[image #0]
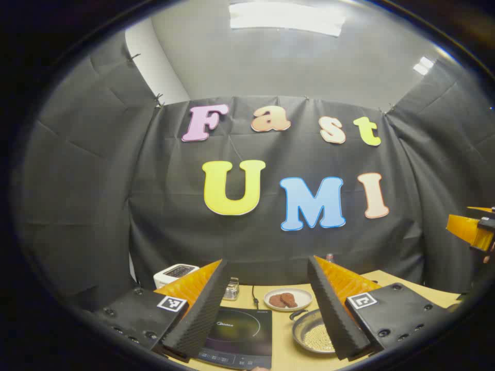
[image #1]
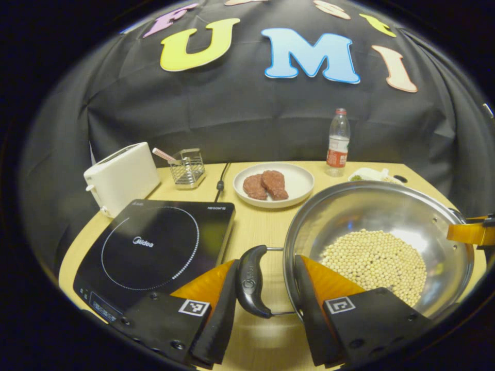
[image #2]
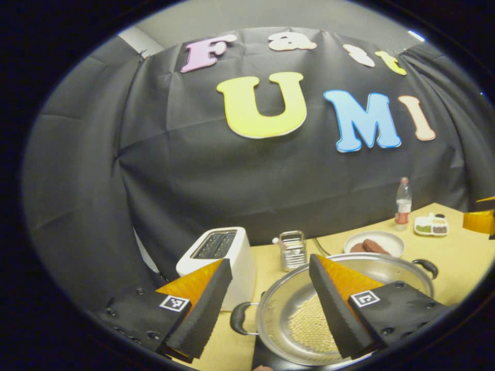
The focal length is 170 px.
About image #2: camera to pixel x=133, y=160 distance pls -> Pixel x=133, y=160 sits about 59.6 cm away.
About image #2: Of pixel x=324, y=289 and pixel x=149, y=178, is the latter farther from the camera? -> Yep.
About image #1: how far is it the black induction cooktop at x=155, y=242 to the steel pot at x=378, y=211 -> Around 36.3 cm, point to point.
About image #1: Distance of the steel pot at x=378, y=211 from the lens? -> Depth: 20.0 cm.
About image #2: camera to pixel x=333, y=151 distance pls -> 53.4 cm from the camera.
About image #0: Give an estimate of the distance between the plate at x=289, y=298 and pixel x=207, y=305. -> Best guess: 67.8 cm.
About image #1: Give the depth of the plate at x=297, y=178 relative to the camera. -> 44.8 cm, roughly.
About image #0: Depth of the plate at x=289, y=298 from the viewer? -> Estimated at 52.5 cm.
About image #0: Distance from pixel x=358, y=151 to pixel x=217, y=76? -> Roughly 226.0 cm.
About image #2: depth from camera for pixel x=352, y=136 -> I'd estimate 51.5 cm.
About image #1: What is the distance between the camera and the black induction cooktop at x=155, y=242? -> Looks like 22.1 cm.
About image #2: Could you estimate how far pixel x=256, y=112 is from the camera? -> Roughly 54.3 cm.
